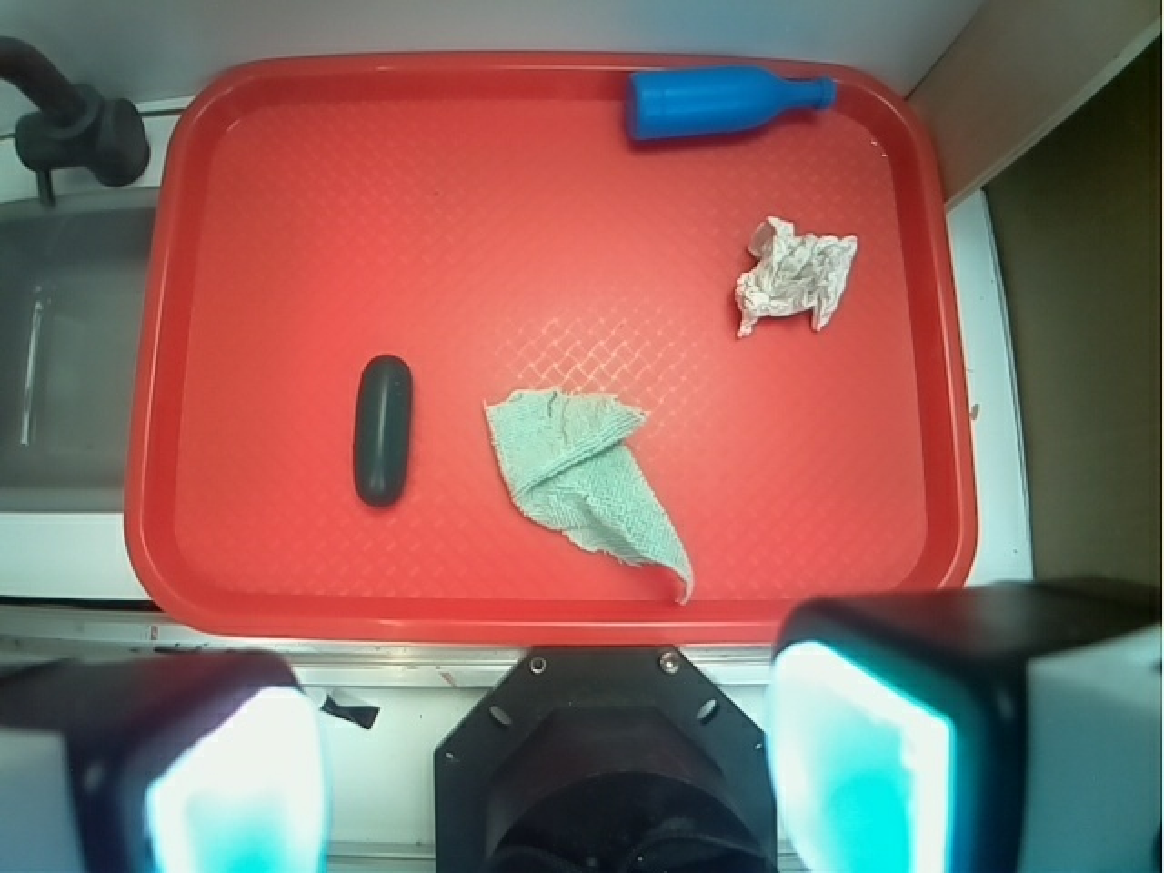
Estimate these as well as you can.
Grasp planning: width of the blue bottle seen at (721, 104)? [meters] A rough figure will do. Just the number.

0.03

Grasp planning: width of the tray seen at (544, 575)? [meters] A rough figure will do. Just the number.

0.41

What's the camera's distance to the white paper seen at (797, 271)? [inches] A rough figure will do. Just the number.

11

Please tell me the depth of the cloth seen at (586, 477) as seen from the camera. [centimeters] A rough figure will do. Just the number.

28

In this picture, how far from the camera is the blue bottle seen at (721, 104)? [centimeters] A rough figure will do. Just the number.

30

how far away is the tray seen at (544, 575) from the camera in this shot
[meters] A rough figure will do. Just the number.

0.29

